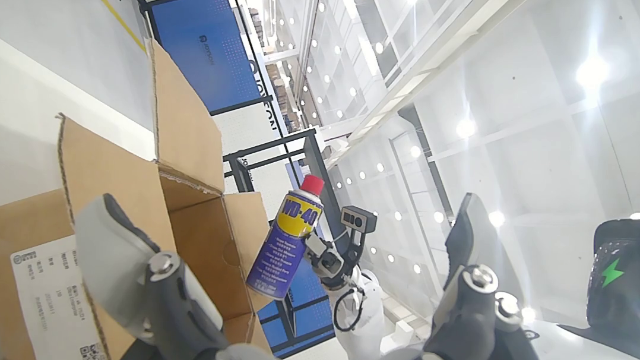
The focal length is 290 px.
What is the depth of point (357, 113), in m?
6.53
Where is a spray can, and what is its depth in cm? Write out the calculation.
Location: (288, 237)
Edge pixels: (263, 294), (316, 175)
Apparent span = sqrt((316 - 263)**2 + (294 - 175)**2) = 130 px
Physical span ~ 20.0 cm
Distance from the camera = focal length * physical span / apparent span = 290 * 20.0 / 130 = 44.6 cm
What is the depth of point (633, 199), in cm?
381.6
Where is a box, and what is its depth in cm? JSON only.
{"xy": [34, 256], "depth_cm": 20.3}
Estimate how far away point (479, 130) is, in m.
5.24
